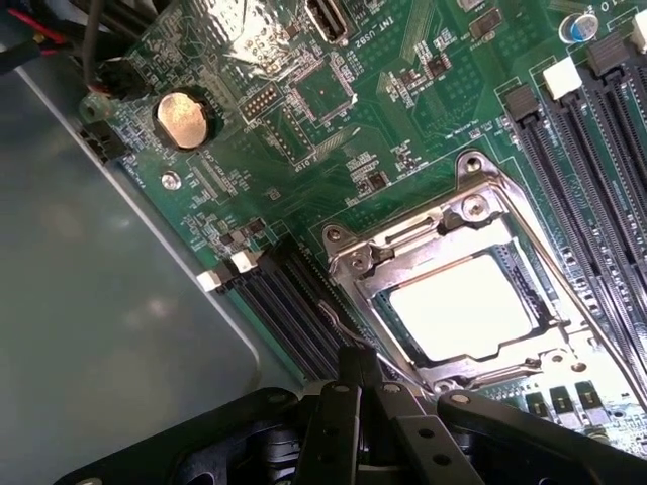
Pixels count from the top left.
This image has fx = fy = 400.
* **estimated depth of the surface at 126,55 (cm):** 14.1
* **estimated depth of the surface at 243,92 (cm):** 13.7
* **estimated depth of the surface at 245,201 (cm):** 15.8
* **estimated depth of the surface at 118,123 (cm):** 15.5
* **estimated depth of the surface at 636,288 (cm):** 13.1
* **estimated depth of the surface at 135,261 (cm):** 15.5
